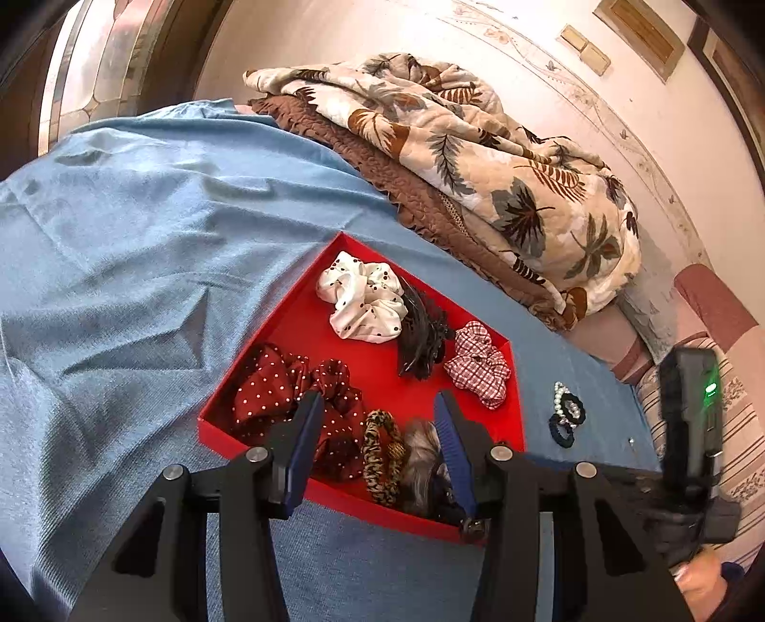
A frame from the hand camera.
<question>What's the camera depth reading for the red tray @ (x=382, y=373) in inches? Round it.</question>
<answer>Roughly 10 inches.</answer>
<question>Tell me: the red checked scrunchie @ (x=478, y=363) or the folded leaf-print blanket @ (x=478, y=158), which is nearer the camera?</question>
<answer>The red checked scrunchie, by the look of it.</answer>
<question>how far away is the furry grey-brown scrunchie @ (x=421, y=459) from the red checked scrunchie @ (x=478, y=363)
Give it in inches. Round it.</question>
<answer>I get 5 inches.</answer>
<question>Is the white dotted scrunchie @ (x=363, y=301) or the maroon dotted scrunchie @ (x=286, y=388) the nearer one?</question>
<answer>Going with the maroon dotted scrunchie.</answer>
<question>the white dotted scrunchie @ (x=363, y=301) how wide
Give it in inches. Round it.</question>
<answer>3 inches</answer>
